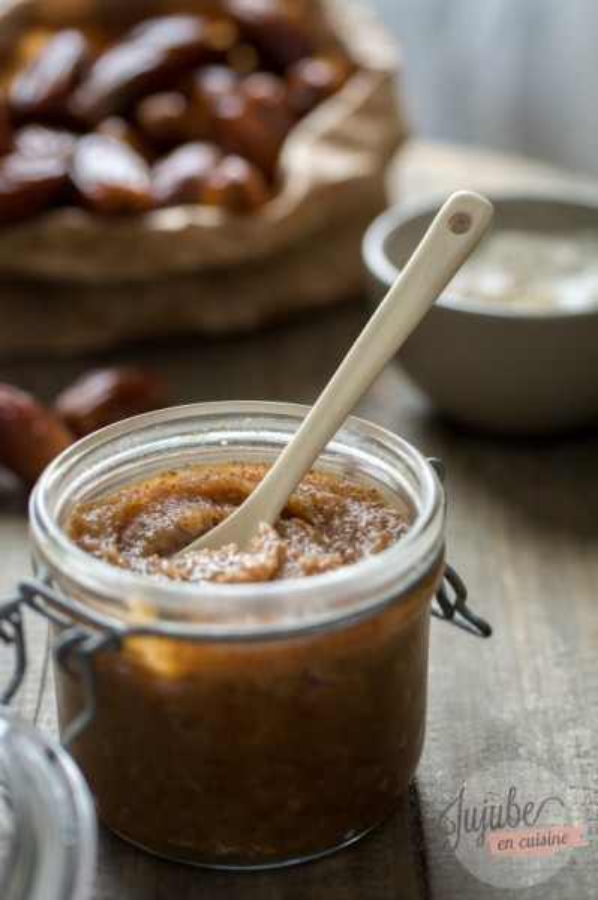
Roughly how long would you say the glass jar rim located at (237, 596) is, in cm? Leave out the unit.
8.2
Could you tell me the width of the glass jar located at (242, 654), in cm? Leave out the unit.
9.4
Check whether the width of the brown date spread located at (254, 693) is under 4 centimetres. (Y/N)
N
Could you work out the distance between the glass jar located at (242, 654) and the brown date spread located at (254, 693), in cm? Leave out the unit.
0.9
Depth estimate for the brown date spread located at (254, 693), please. Report lengths in cm. Leave out the unit.
39.7
